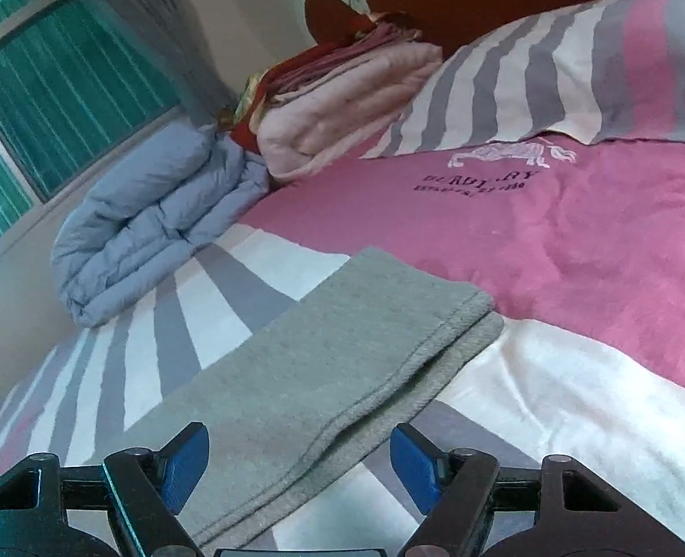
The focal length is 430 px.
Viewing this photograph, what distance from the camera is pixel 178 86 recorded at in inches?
61.04

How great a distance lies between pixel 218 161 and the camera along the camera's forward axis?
886 mm

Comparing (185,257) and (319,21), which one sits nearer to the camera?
(185,257)

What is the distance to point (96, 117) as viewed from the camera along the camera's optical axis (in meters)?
1.53

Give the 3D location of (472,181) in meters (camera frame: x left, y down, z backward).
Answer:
(-0.138, -0.103, -0.430)

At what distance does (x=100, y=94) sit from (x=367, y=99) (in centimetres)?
131.1

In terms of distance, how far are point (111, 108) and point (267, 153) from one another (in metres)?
1.16

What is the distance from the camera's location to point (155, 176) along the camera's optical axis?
0.82 metres

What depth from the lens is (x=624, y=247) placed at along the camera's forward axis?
0.22 metres

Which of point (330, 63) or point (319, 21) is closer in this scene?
point (330, 63)

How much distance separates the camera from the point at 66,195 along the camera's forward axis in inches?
58.27

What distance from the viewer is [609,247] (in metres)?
0.23

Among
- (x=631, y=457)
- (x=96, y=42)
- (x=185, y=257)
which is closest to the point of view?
(x=631, y=457)

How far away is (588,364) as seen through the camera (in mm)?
167

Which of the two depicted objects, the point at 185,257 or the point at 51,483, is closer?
the point at 51,483

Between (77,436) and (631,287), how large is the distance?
1.773 feet

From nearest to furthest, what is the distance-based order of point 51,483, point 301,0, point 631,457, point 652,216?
1. point 51,483
2. point 631,457
3. point 652,216
4. point 301,0

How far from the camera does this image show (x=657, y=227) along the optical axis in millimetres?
216

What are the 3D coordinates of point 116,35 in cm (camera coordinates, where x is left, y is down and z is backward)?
(95.8, -112.4, -149.7)

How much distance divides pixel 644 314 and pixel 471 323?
97 millimetres

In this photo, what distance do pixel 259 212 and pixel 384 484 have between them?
70.6 centimetres

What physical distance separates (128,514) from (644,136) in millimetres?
451

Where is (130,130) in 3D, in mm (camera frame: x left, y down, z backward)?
(891, -662, -1610)
